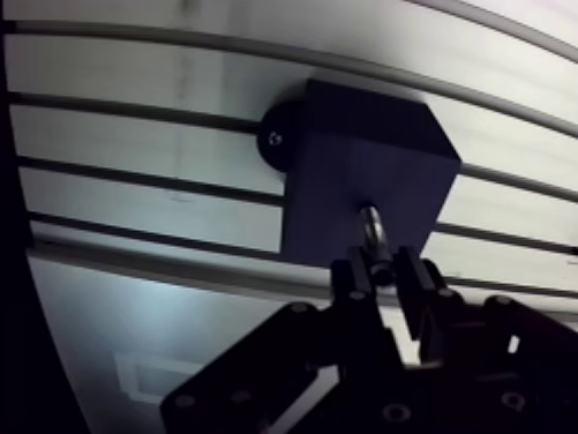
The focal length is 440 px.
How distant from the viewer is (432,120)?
0.757 feet

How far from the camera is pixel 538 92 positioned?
241mm

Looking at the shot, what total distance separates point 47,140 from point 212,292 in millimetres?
167

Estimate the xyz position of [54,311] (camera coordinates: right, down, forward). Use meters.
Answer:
(-0.213, 0.084, 0.355)

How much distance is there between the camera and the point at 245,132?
0.878 ft

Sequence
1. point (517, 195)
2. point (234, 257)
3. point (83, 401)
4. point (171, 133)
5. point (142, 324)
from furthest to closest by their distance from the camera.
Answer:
point (83, 401) > point (142, 324) > point (234, 257) > point (517, 195) > point (171, 133)

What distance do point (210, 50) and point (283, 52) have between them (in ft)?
0.136

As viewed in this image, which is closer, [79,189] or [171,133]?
[171,133]

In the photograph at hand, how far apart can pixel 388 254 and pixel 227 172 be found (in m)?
0.141

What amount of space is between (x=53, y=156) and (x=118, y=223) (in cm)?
7.0

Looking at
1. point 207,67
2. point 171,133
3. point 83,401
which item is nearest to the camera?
point 207,67

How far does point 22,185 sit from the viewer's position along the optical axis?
0.291m

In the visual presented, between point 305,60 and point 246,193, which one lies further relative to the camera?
point 246,193

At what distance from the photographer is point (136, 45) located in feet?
0.762

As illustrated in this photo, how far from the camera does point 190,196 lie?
296 millimetres

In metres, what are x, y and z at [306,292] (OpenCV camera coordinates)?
(0.013, 0.059, 0.342)

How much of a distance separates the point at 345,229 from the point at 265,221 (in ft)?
0.320

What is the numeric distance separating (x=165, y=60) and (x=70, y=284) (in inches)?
8.09

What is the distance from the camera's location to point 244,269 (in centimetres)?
33.6

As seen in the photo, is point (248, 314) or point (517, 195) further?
point (248, 314)

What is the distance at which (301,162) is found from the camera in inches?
7.85

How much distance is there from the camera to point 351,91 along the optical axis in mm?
240

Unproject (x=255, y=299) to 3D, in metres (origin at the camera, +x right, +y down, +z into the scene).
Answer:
(-0.026, 0.063, 0.336)
